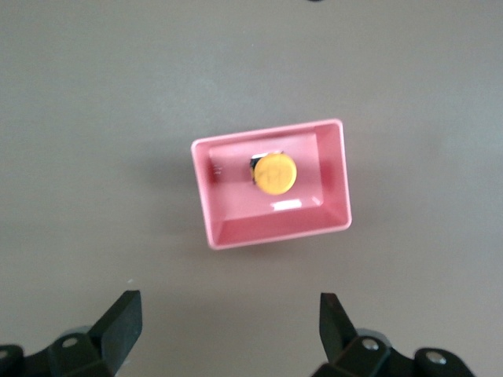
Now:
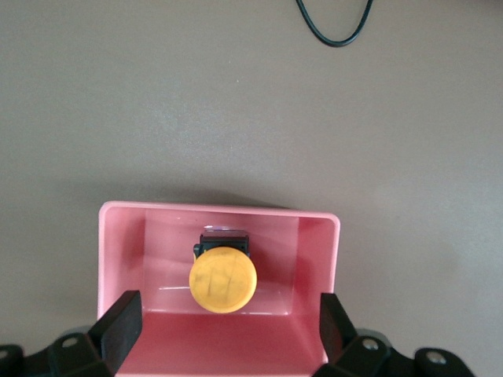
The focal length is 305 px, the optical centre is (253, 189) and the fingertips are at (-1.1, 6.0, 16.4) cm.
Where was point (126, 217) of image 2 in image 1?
[206, 150]
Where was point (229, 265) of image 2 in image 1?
[277, 162]
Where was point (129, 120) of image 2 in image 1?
[183, 91]
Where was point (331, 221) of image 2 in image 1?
[336, 124]
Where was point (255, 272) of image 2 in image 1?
[294, 165]
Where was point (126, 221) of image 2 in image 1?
[207, 153]
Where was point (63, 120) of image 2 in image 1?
[138, 101]
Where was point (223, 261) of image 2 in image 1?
[273, 160]
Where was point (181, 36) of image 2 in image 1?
[206, 21]
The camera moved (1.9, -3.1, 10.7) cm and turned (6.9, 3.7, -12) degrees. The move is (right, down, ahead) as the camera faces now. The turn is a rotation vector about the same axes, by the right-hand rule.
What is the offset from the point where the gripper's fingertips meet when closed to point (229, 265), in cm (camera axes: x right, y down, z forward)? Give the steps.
In image 1: (277, 162)
Lens distortion: small
With the camera's turn undone = (277, 162) rotated by (-6.9, -3.7, 12) degrees = (259, 202)
Shift in y = 202 - 265 = -63 px
Pixels from centre = 202 - 189 = 13 px
Depth = (focal length * move down - pixels from centre * move ahead) / shift = (305 * (-3.1) - 13 * 10.7) / (-63) = (-945.5 - 139.1) / (-63) = -1084.6 / (-63) = 17.2 cm
Right of the camera = (x - centre x) * depth / focal length = (229 - 253) * 17.2 / 305 = -1.4 cm
Down from the camera = (y - centre y) * depth / focal length = (265 - 189) * 17.2 / 305 = 4.3 cm
From the fingertips = (right, down, depth) - fingertips = (-1.4, 4.3, 17.2) - (-1.1, 6.0, 16.4) = (-0.3, -1.7, 0.8) cm
Would closing now pinch that exact spot? maybe
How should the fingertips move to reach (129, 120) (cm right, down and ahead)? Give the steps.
In image 1: (183, 91)
Lens distortion: small
With the camera's turn undone = (183, 91) rotated by (-6.9, -3.7, 12) degrees = (183, 115)
Shift in x = 183 - 129 = 54 px
Pixels from centre = 183 - 253 = -70 px
Depth = (focal length * move right - pixels from centre * move ahead) / shift = (305 * 1.9 - (-70) * 10.7) / 54 = (579.5 - (-749)) / 54 = 1328.5 / 54 = 24.6 cm
Right of the camera = (x - centre x) * depth / focal length = (129 - 253) * 24.6 / 305 = -10.0 cm
Down from the camera = (y - centre y) * depth / focal length = (120 - 189) * 24.6 / 305 = -5.6 cm
From the fingertips = (right, down, depth) - fingertips = (-10.0, -5.6, 24.6) - (-1.1, 6.0, 16.4) = (-8.9, -11.6, 8.2) cm
Would closing now pinch that exact spot? no
